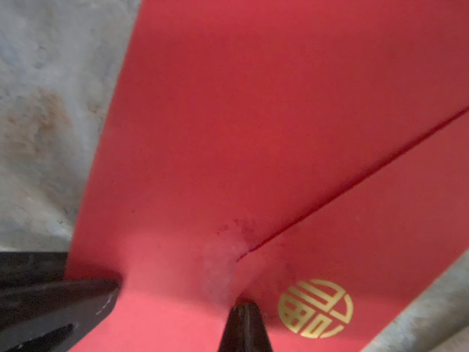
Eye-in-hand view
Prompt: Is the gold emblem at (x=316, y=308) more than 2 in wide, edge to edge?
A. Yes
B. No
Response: B. No

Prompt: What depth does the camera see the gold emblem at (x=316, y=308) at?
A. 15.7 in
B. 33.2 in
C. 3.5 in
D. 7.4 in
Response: C. 3.5 in

